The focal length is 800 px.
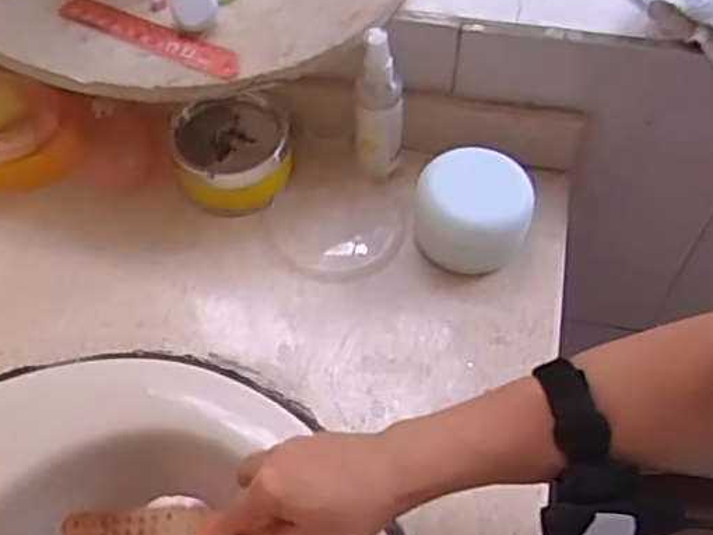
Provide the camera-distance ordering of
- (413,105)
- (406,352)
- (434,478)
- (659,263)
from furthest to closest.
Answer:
(659,263), (413,105), (406,352), (434,478)

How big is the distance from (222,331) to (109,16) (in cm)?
25.7

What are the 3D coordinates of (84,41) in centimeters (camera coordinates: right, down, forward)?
(-20.4, -17.0, 59.9)

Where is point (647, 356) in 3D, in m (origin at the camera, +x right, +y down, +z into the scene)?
(0.152, 0.047, 0.422)

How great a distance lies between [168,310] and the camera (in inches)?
24.89

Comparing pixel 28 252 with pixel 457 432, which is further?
pixel 28 252

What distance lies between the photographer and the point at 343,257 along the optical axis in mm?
653

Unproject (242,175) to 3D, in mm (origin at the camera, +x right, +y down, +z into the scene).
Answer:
(-93, -75, 654)

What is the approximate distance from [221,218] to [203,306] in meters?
0.085

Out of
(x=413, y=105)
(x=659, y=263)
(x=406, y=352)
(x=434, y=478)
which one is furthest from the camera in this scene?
(x=659, y=263)

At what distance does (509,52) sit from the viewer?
633 mm

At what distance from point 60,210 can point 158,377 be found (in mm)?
182

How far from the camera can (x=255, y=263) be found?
2.139 feet

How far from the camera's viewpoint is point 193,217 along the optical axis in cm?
67.3

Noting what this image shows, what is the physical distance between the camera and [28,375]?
0.599 meters

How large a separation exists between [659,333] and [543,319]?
7.45 inches

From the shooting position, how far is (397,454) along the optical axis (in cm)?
44.5

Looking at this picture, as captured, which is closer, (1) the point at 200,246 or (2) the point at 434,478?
(2) the point at 434,478

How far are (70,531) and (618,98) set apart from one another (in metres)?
0.518

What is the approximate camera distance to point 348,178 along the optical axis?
0.702 metres

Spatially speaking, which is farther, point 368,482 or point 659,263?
point 659,263

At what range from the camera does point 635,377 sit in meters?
0.415

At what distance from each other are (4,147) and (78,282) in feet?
0.431
